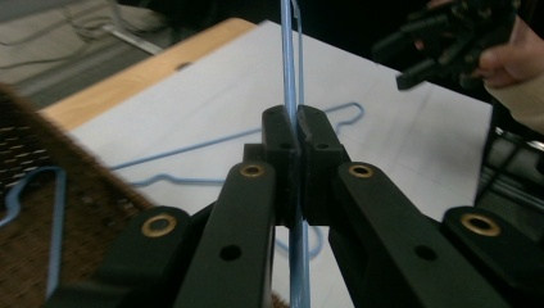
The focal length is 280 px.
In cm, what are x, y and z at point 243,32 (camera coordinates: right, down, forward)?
(-6.9, -29.0, 66.3)

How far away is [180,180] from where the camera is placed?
341mm

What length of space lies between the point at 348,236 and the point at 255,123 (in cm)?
35.8

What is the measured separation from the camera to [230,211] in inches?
2.55

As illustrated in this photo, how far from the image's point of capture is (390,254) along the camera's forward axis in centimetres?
5.2

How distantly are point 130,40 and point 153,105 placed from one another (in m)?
1.685

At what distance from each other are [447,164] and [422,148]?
4.0 centimetres

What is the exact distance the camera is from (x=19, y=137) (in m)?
0.292

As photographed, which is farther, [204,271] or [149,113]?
[149,113]

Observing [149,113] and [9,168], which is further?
[149,113]

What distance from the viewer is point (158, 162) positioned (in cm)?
35.8

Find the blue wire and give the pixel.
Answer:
(288, 58)

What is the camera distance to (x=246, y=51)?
1.835 feet

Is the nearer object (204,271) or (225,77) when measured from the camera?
(204,271)

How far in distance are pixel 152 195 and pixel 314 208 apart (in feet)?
0.930

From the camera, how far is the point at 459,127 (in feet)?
1.502

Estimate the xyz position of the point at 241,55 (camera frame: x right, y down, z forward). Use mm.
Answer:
(-59, -194, 548)

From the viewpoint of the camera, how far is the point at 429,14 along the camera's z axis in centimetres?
31.0
